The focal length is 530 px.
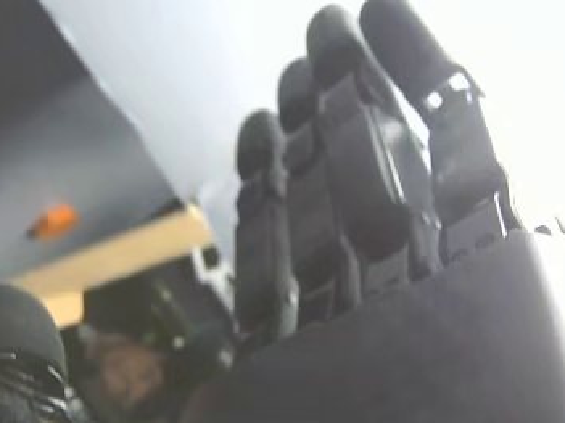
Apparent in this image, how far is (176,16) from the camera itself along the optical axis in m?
0.23

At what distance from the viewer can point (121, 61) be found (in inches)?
8.90

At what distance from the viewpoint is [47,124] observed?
0.43 meters

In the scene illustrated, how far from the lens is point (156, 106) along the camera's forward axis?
0.731ft

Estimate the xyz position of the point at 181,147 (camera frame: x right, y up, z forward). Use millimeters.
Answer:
(-42, 27, 220)

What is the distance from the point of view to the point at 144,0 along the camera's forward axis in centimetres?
22.8

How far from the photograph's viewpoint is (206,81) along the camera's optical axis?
222 mm

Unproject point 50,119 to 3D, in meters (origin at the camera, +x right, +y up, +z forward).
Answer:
(-0.187, 0.074, 0.433)

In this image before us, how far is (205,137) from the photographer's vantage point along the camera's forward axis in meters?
0.22

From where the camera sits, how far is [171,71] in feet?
0.73

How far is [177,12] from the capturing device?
226 mm
